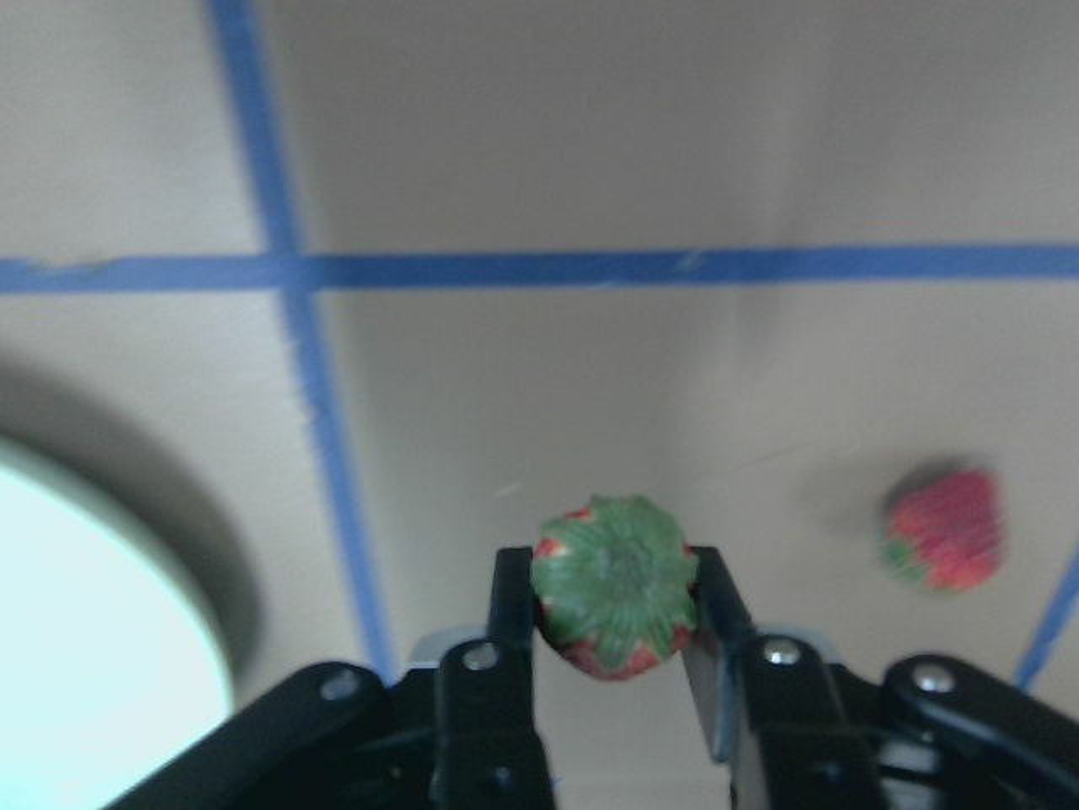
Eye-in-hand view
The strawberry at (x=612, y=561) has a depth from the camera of 13.2 centimeters.
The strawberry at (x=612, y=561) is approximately 2.6 centimeters in width.
